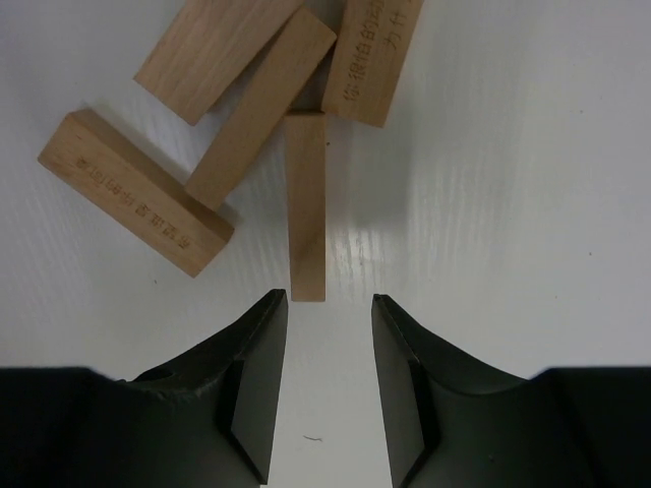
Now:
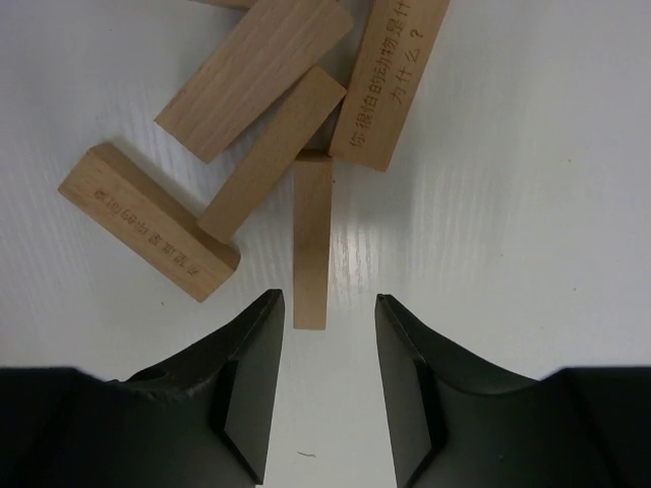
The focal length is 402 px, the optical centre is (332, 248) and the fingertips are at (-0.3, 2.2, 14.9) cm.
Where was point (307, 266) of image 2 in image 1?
[303, 234]
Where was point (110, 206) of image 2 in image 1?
[93, 176]
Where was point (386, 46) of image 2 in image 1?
out of view
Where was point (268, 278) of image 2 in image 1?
[264, 251]
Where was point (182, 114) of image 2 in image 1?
[162, 70]
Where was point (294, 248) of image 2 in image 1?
[289, 217]
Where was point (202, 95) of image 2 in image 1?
[183, 47]
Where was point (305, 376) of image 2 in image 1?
[307, 353]
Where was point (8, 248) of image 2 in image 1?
out of view
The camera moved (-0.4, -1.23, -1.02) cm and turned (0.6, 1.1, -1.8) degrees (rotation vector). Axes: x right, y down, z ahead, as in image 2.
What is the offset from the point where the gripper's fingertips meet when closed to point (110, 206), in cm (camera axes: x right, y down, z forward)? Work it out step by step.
Match in image 1: (93, 176)
Lens distortion: small
With the camera's turn undone = (93, 176) rotated by (-0.6, -1.1, 1.8) degrees = (85, 172)
Shift in y = 172 - 206 = -34 px
Pixels from centre = 172 - 248 = -76 px
Depth = (focal length * move down - pixels from centre * move ahead) / shift = (402 * (-1.23) - (-76) * (-1.02)) / (-34) = (-494.46 - 77.52) / (-34) = -571.98 / (-34) = 16.8 cm
Right of the camera = (x - centre x) * depth / focal length = (110 - 332) * 16.8 / 402 = -9.3 cm
Down from the camera = (y - centre y) * depth / focal length = (206 - 248) * 16.8 / 402 = -1.8 cm
From the fingertips = (right, down, depth) - fingertips = (-9.3, -1.8, 16.8) - (-0.3, 2.2, 14.9) = (-9.0, -4.0, 1.9) cm
If I closed now, would that point be between the fingertips? no
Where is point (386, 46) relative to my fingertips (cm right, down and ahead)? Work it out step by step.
Match in image 1: out of view, so can't triangulate
Estimated depth ~ 13.9 cm
Right of the camera = (x - centre x) * depth / focal length = (386 - 332) * 13.9 / 402 = 1.9 cm
Down from the camera = (y - centre y) * depth / focal length = (46 - 248) * 13.9 / 402 = -7.0 cm
From the fingertips = (right, down, depth) - fingertips = (1.9, -7.0, 13.9) - (-0.3, 2.2, 14.9) = (2.2, -9.2, -1.0) cm
If I closed now, would that point be between the fingertips? no
